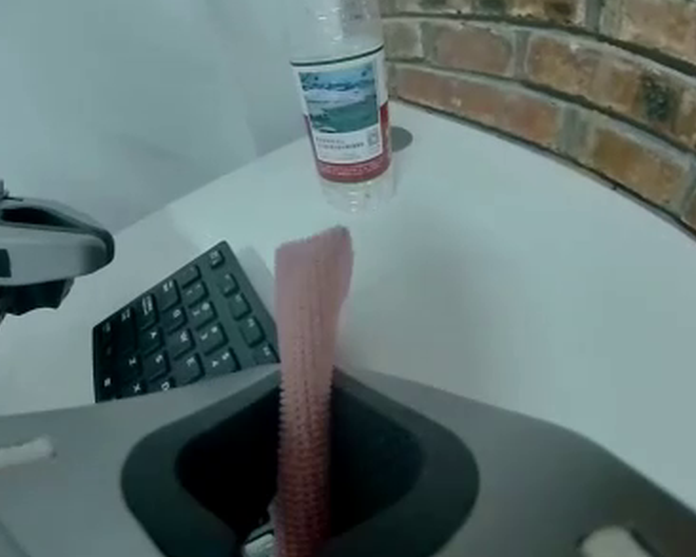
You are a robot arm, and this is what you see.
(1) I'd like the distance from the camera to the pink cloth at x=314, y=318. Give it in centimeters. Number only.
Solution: 9.4
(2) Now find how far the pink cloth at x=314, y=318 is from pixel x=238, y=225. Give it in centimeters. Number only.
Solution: 19.7
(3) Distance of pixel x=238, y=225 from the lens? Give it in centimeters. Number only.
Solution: 25.6
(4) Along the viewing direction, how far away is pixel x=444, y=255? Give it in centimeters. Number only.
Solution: 20.4
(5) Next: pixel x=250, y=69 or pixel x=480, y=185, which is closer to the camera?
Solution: pixel x=480, y=185
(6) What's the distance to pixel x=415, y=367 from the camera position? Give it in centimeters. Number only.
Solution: 16.2
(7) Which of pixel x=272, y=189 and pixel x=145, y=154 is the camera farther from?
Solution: pixel x=145, y=154
